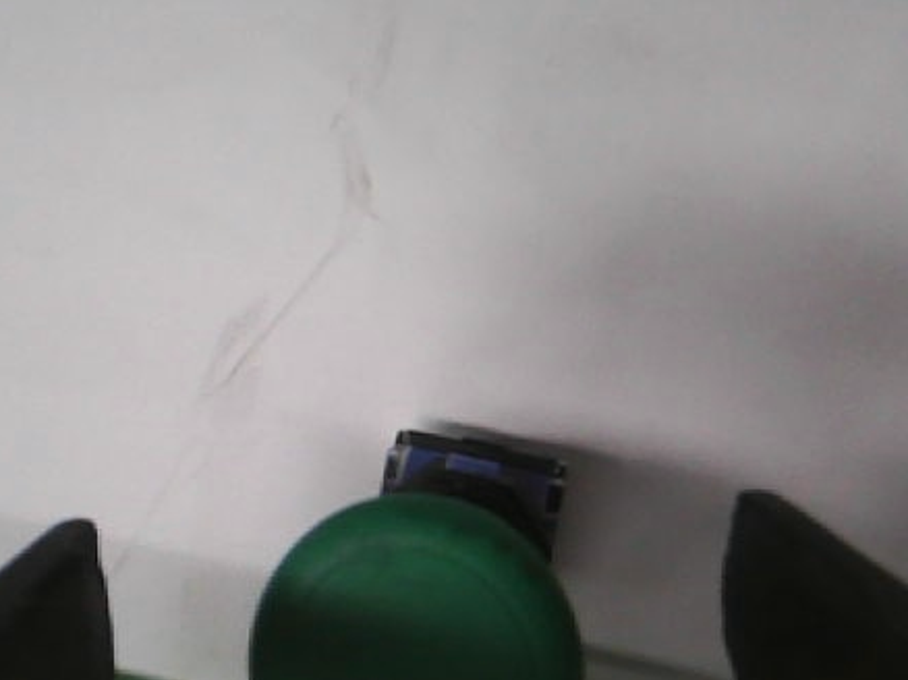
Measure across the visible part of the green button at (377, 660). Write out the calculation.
Real span ≈ 3.8 cm
Edges: (249, 660), (583, 660)
Apparent span = 583 - 249 = 334 px
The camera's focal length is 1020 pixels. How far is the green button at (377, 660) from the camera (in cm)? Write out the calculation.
Distance = focal length × real span / apparent span = 1020 × 3.8 / 334 = 11.6 cm
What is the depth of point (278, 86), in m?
0.200
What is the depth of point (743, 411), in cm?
18.6
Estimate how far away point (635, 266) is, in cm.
18.9
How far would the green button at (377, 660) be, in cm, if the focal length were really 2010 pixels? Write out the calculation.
Distance = focal length × real span / apparent span = 2010 × 3.8 / 334 = 22.9 cm
